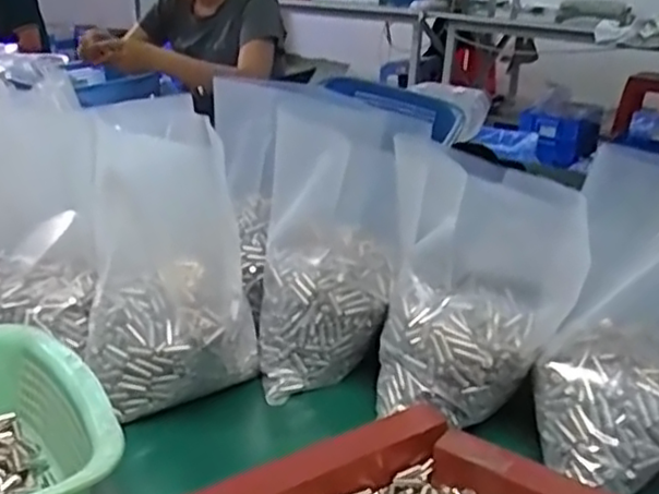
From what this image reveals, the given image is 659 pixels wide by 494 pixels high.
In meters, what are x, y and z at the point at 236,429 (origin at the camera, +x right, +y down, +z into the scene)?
(-0.075, 0.146, 0.560)

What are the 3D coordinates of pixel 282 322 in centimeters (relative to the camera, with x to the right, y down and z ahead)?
(-3.9, 6.1, 57.2)

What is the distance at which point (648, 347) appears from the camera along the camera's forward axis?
0.497m

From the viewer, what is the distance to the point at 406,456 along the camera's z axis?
0.486 meters

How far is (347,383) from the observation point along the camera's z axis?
59.1 centimetres

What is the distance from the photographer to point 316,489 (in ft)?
1.422

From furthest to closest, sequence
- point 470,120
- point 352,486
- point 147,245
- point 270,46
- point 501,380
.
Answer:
point 270,46, point 470,120, point 147,245, point 501,380, point 352,486

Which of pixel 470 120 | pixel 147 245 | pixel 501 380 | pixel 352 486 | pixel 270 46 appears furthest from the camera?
pixel 270 46

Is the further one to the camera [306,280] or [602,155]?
[306,280]

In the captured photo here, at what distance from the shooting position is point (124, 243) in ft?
1.813

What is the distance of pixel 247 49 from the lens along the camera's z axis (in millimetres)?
1523

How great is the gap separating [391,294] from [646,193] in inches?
7.97

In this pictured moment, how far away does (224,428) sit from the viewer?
0.558 metres

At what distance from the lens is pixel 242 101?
2.087 feet

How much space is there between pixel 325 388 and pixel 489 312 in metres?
0.156

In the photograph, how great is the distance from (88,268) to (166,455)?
190 millimetres

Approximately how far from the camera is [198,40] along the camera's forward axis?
5.331ft

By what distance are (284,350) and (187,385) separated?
0.084m

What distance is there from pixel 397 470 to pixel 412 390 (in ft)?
0.211

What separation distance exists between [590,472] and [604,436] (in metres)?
0.025

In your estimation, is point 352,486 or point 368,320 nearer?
point 352,486

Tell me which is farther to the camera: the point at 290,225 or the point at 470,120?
the point at 470,120

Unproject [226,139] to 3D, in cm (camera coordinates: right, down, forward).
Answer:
(-9.6, -10.1, 65.3)
